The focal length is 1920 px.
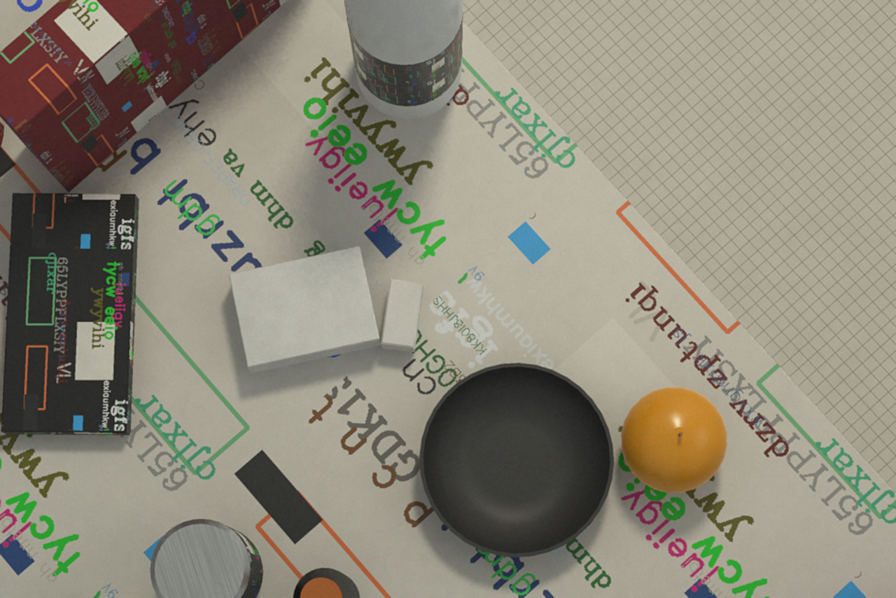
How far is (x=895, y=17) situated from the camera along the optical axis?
2.397 meters

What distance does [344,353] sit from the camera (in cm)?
155.8

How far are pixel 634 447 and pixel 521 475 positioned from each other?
0.342 ft

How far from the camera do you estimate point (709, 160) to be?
2366mm

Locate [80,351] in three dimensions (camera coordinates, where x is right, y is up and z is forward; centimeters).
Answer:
(-29.3, -4.2, 153.8)

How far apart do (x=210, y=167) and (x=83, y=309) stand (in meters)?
0.157

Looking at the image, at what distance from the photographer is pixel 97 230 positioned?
5.100 ft

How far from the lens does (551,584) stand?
5.009ft

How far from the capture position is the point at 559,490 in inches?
60.44

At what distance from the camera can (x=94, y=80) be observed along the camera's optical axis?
56.03 inches

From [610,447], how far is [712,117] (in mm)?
949

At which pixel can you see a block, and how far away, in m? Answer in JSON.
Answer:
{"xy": [402, 315], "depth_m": 1.538}

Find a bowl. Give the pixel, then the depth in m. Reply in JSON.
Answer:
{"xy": [516, 460], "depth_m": 1.540}

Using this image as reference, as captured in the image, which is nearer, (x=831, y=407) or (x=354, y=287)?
(x=354, y=287)

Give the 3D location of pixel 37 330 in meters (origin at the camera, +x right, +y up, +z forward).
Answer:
(-0.329, -0.025, 1.540)

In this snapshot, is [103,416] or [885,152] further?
[885,152]

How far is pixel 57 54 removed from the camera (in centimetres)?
139.9

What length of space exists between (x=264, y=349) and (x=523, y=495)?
9.34 inches
